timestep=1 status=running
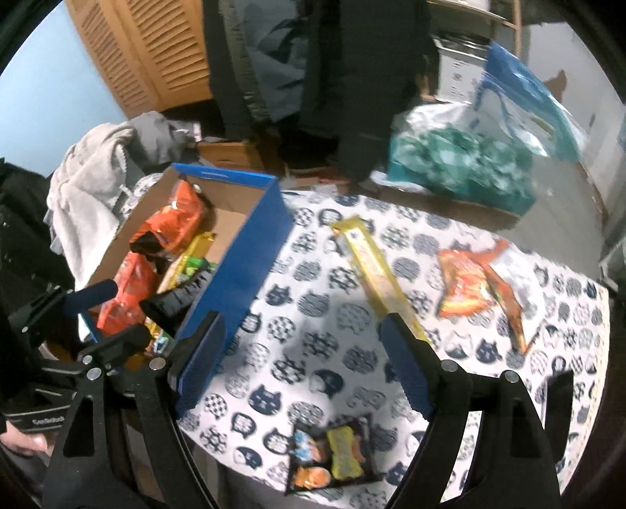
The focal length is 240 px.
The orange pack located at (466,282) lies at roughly 24.1 cm from the camera.
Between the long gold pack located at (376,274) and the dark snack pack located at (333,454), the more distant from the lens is the long gold pack.
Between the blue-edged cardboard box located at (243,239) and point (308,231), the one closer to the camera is the blue-edged cardboard box located at (243,239).
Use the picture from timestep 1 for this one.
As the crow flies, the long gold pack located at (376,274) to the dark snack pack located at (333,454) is 21.0 cm.
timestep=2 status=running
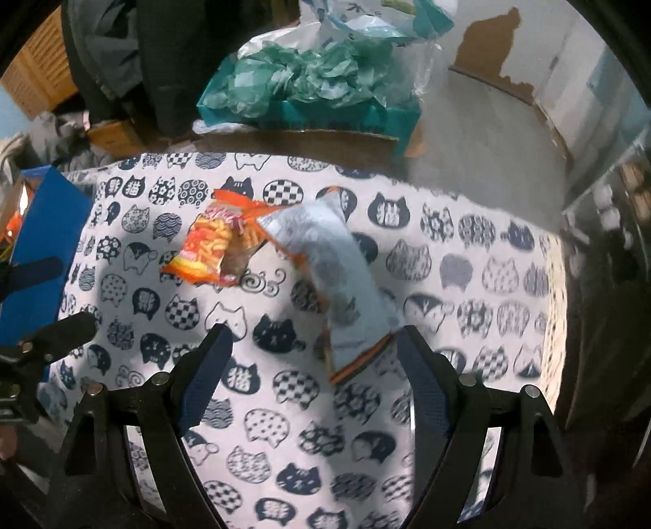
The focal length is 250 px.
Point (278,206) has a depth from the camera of 19.0 cm.
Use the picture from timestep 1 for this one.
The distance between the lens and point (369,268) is 28.3 cm.
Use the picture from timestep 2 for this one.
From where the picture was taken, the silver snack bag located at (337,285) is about 16.7 cm away.
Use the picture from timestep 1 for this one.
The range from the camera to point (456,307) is 24.1 cm.
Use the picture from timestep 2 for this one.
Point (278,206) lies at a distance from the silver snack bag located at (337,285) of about 7.7 cm.
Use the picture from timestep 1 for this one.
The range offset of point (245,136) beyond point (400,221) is 28.0 cm.
